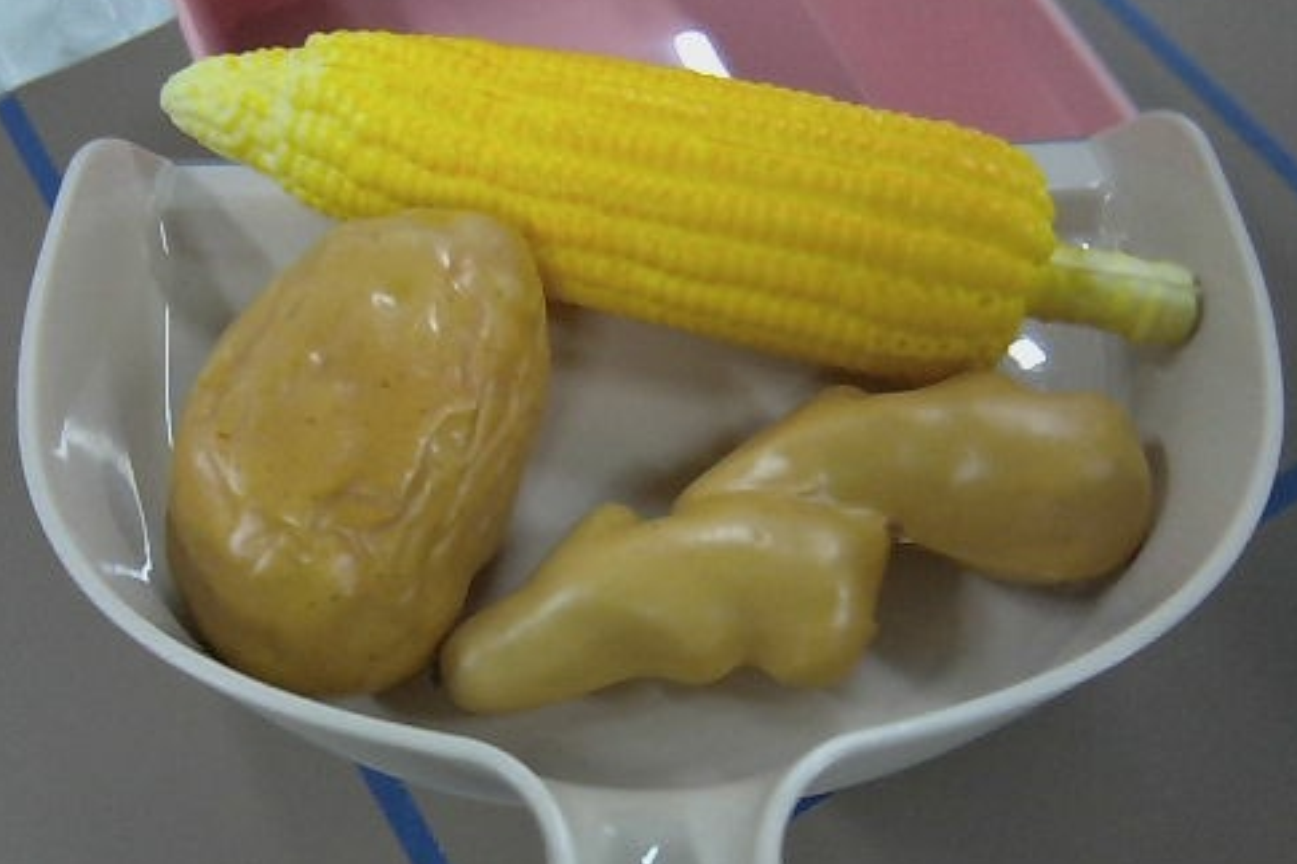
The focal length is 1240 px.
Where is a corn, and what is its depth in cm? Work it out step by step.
Pixel: (878, 244)
Edge pixels: (184, 69), (1193, 321)
Size in the image = √((1193 − 184)² + (321 − 69)²) = 1040 px
True size ≈ 18.5 cm
Depth = focal length × true size ÷ size in the image = 1240 × 18.5 ÷ 1040 = 22.1 cm
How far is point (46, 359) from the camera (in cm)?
20.2
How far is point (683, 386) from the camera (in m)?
0.229
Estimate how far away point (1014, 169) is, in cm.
20.7
